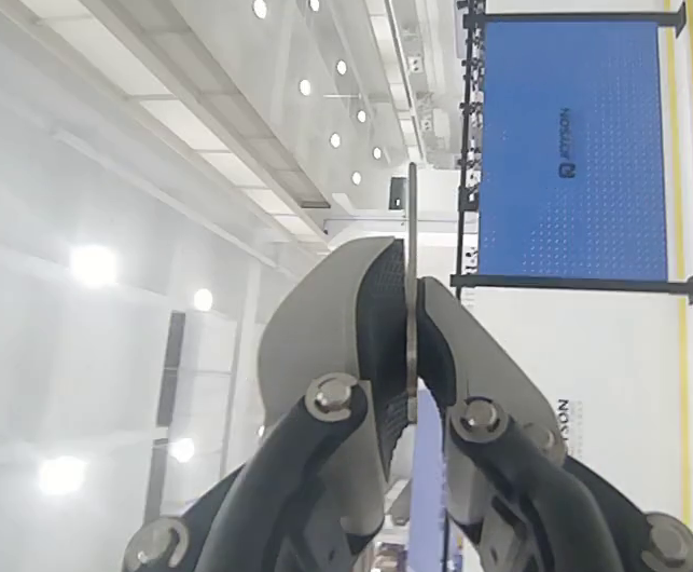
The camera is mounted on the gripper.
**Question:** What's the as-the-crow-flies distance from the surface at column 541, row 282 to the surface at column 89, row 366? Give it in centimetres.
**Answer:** About 410.0 centimetres, straight-line.

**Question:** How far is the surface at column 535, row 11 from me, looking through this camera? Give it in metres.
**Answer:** Approximately 2.662 metres.

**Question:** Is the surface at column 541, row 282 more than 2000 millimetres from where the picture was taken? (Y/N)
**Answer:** Y

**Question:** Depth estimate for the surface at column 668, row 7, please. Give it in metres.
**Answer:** The depth is 2.563 metres.

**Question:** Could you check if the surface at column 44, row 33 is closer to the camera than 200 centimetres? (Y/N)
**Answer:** N

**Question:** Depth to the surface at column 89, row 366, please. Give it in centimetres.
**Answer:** Looks like 484.8 centimetres.

